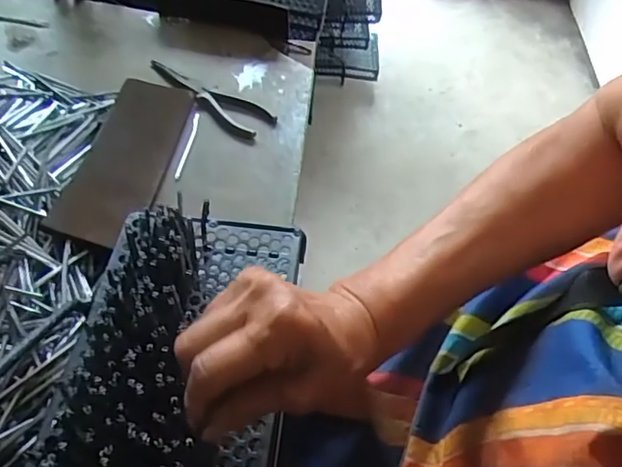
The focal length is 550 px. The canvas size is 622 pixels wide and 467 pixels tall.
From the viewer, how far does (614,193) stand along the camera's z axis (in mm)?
324

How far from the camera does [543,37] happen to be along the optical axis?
1787mm

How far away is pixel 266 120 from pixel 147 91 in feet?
0.478

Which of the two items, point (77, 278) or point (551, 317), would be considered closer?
point (551, 317)

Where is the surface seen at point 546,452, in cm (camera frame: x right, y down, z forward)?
(11.2, 10.4, 26.1)

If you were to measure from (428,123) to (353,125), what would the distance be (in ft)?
0.705

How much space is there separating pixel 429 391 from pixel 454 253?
142 mm

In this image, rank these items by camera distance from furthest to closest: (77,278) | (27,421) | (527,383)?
1. (77,278)
2. (27,421)
3. (527,383)

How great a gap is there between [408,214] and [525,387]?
3.268ft

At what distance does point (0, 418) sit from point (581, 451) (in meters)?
0.372

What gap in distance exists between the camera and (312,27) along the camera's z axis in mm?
862

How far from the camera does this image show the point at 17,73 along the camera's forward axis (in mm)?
675

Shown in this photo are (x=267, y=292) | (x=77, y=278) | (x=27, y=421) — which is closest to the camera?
(x=267, y=292)

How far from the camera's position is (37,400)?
0.407 metres

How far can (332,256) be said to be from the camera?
3.902 feet

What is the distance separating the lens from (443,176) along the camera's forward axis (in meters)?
1.382

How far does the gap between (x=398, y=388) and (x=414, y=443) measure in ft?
0.150

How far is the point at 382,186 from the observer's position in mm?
1337

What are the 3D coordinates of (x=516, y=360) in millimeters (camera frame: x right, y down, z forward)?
(123, 76, 330)

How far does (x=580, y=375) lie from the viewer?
0.888 ft

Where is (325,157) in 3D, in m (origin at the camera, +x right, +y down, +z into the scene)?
(0.037, -0.191, 1.383)

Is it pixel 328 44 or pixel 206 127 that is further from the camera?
pixel 328 44

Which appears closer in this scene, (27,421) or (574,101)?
(27,421)
